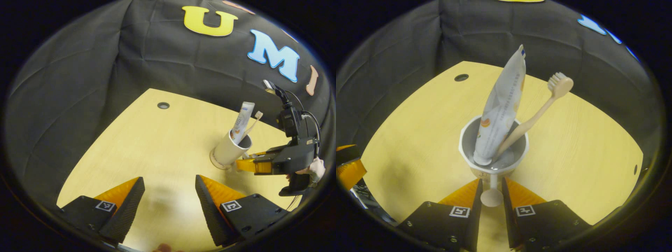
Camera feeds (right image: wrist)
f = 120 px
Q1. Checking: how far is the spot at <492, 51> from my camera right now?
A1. 21.3 inches

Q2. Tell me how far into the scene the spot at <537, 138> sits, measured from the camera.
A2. 9.3 inches

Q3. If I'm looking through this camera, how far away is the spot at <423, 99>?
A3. 12.3 inches

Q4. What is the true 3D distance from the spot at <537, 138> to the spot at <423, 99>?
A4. 14.6 inches

